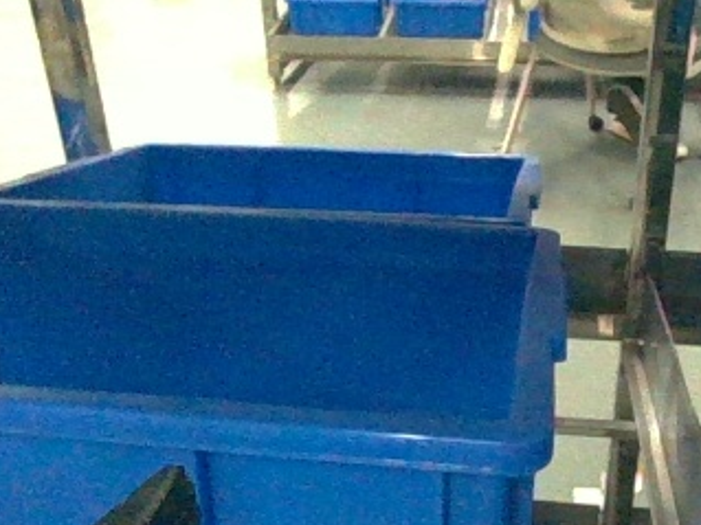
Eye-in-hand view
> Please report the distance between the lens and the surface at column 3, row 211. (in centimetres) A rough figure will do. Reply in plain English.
The range from the camera to the surface at column 3, row 211 is 74 cm.
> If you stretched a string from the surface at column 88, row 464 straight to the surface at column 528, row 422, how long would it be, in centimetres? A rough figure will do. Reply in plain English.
distance from the surface at column 88, row 464 to the surface at column 528, row 422 is roughly 18 cm
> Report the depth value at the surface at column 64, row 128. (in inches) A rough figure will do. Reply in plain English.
From where the picture was taken, the surface at column 64, row 128 is about 42 in away.
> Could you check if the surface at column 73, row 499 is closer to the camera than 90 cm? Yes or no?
Yes.
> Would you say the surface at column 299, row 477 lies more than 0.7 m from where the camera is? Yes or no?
No.
